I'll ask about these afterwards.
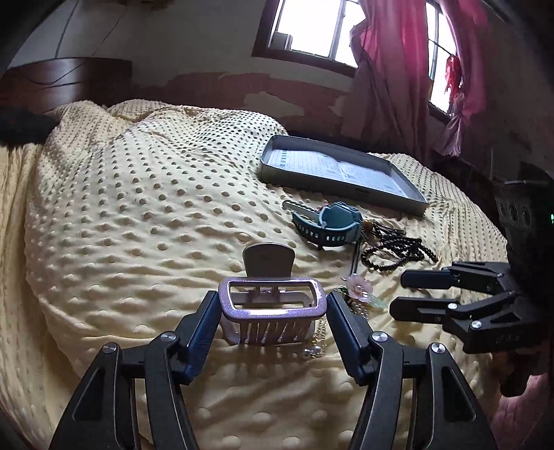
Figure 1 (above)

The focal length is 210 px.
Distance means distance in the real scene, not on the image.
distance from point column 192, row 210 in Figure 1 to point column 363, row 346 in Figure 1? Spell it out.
eighteen centimetres
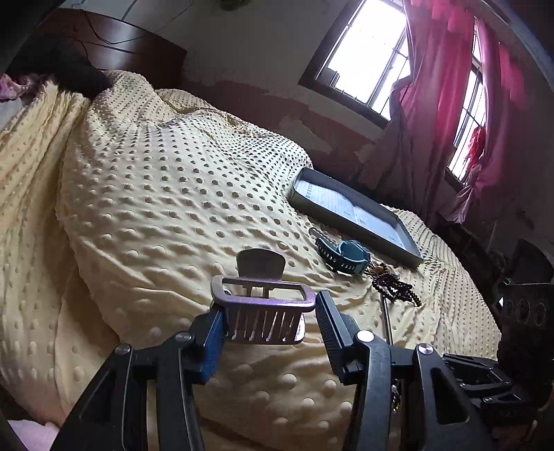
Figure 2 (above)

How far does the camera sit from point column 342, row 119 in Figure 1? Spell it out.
one hundred eleven centimetres
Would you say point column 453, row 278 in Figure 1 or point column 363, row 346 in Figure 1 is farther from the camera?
point column 453, row 278 in Figure 1
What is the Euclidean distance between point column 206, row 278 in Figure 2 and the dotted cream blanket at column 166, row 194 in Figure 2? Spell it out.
eleven centimetres
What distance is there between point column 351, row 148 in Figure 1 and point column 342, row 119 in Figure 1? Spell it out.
nineteen centimetres
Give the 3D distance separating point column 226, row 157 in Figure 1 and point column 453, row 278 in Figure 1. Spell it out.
thirty-seven centimetres
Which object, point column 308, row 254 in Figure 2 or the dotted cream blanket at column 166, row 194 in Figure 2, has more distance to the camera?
point column 308, row 254 in Figure 2
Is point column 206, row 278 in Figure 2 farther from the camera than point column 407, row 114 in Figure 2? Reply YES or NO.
NO
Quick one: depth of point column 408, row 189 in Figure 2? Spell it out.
one hundred twenty-one centimetres
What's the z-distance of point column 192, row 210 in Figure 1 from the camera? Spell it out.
nineteen centimetres
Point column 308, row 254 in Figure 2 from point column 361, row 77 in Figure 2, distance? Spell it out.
one hundred fifty-seven centimetres
